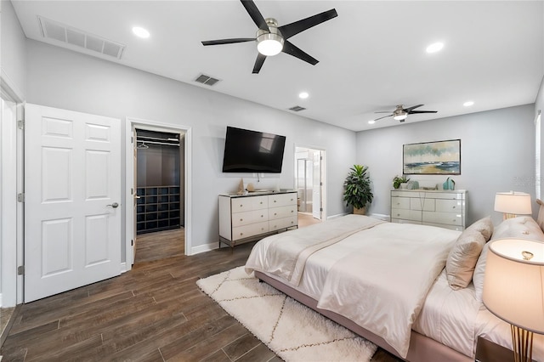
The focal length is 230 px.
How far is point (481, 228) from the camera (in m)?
1.981
